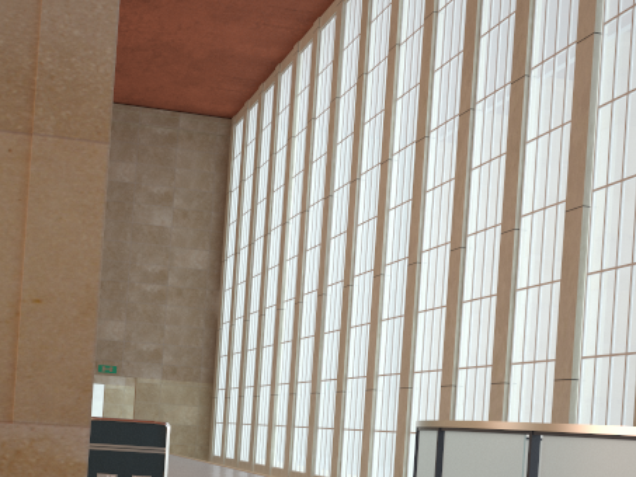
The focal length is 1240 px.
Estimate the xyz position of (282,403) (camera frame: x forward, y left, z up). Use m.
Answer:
(49.02, 1.40, -6.52)

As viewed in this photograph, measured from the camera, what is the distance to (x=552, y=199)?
27101mm

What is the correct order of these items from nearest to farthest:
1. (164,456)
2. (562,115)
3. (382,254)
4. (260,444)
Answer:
1. (164,456)
2. (562,115)
3. (382,254)
4. (260,444)

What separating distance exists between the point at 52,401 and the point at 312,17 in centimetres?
4146

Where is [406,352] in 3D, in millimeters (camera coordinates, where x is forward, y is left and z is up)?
(34765, -2482, -3198)

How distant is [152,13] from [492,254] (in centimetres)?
2443

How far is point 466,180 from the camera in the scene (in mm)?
31873

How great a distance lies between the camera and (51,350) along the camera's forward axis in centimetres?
893

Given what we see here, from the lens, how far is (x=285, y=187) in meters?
51.7

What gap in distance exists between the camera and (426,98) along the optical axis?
35.6 m

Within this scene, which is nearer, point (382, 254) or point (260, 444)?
point (382, 254)

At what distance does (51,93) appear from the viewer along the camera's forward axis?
30.1 ft

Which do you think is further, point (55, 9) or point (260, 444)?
point (260, 444)

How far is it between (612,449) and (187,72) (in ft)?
158

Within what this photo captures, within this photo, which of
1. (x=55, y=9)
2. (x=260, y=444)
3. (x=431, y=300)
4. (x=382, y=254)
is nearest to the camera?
(x=55, y=9)

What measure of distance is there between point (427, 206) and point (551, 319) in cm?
912

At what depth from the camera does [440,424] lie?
14415 mm

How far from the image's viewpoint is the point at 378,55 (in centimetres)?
4124

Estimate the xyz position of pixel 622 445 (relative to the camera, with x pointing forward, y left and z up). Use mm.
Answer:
(11104, -2766, -1865)

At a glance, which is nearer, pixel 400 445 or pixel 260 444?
pixel 400 445

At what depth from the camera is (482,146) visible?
3139cm

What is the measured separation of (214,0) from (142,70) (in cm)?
1071

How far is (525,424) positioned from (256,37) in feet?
135
